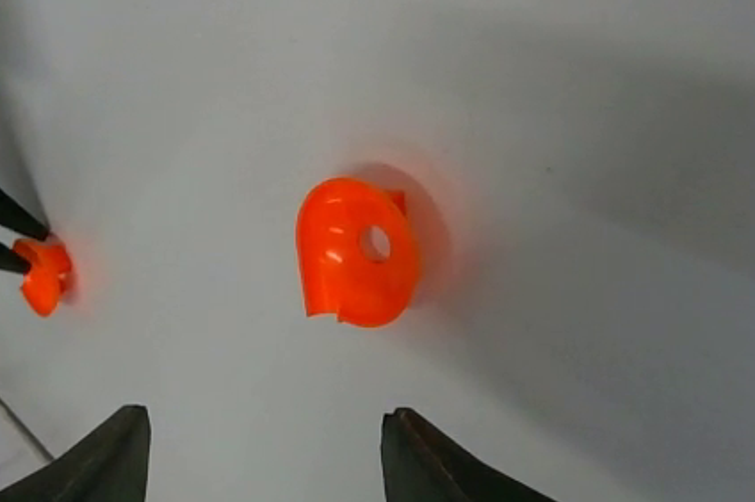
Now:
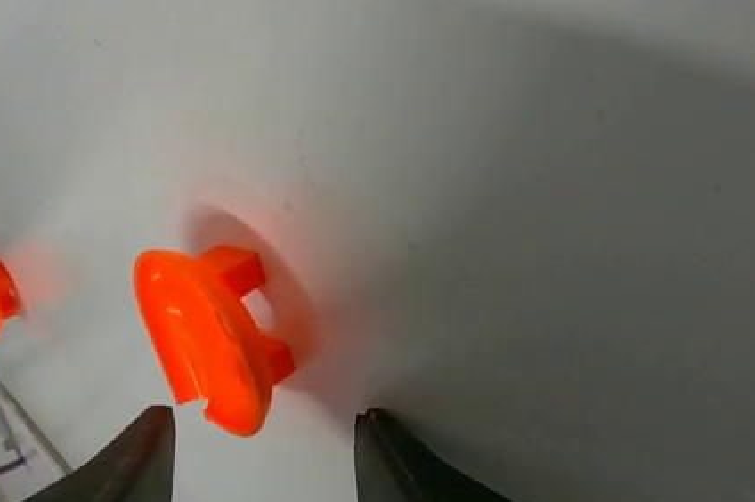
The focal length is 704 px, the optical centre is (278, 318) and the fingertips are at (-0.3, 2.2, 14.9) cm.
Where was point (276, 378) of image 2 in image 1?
[406, 301]
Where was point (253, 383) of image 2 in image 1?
[393, 295]
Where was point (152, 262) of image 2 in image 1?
[332, 189]
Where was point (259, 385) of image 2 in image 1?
[397, 297]
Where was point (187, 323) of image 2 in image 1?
[344, 241]
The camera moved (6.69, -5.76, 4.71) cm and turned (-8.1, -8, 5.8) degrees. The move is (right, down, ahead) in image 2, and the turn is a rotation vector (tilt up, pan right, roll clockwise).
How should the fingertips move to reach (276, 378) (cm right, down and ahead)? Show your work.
Same point in image 1: (406, 301)
Lens distortion: small
With the camera's turn undone = (406, 301) rotated by (8.1, 8, -5.8) degrees = (506, 179)
Shift in x = 506 - 276 = 230 px
Pixels from centre = 506 - 278 = 228 px
Depth = (focal length · move right - pixels from centre · move ahead) / shift = (704 · 6.69 - 228 · 4.71) / 230 = (4709.76 - 1073.88) / 230 = 3635.88 / 230 = 15.8 cm
Right of the camera = (x - centre x) · depth / focal length = (276 - 278) · 15.8 / 704 = 0.0 cm
Down from the camera = (y - centre y) · depth / focal length = (378 - 318) · 15.8 / 704 = 1.3 cm
Offset = (right, down, depth) - fingertips = (0.0, 1.3, 15.8) - (-0.3, 2.2, 14.9) = (0.3, -0.9, 0.9) cm
Between the fingers? maybe
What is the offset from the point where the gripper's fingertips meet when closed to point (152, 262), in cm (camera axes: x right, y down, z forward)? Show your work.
Same point in image 1: (332, 189)
Lens distortion: small
With the camera's turn undone = (332, 189) rotated by (8.1, 8, -5.8) degrees = (417, 69)
Shift in x = 417 - 152 = 265 px
Pixels from centre = 417 - 278 = 139 px
Depth = (focal length · move right - pixels from centre · move ahead) / shift = (704 · 6.69 - 139 · 4.71) / 265 = (4709.76 - 654.69) / 265 = 4055.07 / 265 = 15.3 cm
Right of the camera = (x - centre x) · depth / focal length = (152 - 278) · 15.3 / 704 = -2.7 cm
Down from the camera = (y - centre y) · depth / focal length = (262 - 318) · 15.3 / 704 = -1.2 cm
Offset = (right, down, depth) - fingertips = (-2.7, -1.2, 15.3) - (-0.3, 2.2, 14.9) = (-2.4, -3.4, 0.4) cm
Between the fingers? no
